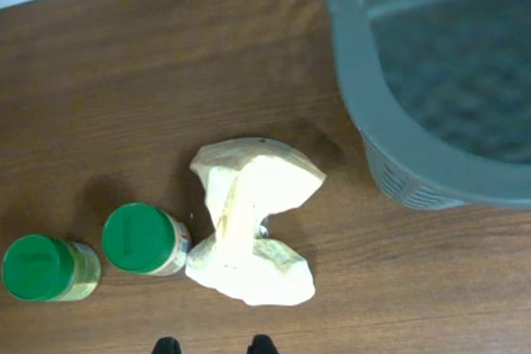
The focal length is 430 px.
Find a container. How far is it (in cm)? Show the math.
Location: (50, 264)
Opposite edges: (3, 267), (99, 267)
Span in the image = 99 - 3 = 96 px
Actual span: about 9.6 cm
Depth = focal length * actual span / span in the image = 430 * 9.6 / 96 = 43.0 cm
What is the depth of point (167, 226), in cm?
40.1
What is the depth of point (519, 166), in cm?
16.4
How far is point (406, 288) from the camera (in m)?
0.42
